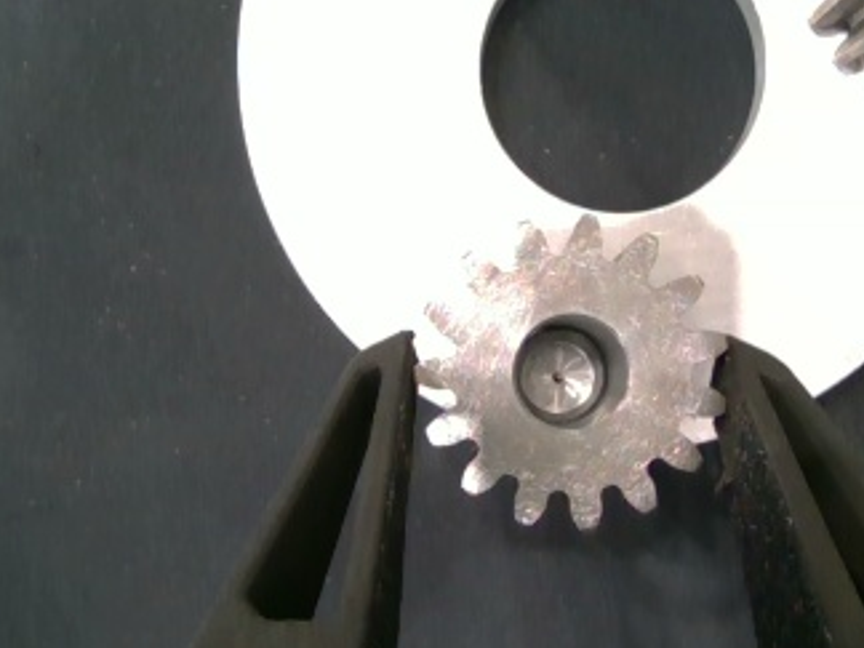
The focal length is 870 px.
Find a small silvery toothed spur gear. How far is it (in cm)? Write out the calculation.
Location: (572, 377)
Opposite edges: (468, 467), (696, 279)
Size in the image = sqrt((696 - 468)^2 + (467 - 279)^2) = 296 px
Physical size ≈ 4.1 cm
Distance = focal length * physical size / size in the image = 870 * 4.1 / 296 = 12.1 cm
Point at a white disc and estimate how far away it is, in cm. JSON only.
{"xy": [820, 233], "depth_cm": 15.6}
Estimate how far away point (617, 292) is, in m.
0.116
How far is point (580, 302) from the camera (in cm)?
11.5
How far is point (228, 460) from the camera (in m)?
0.170
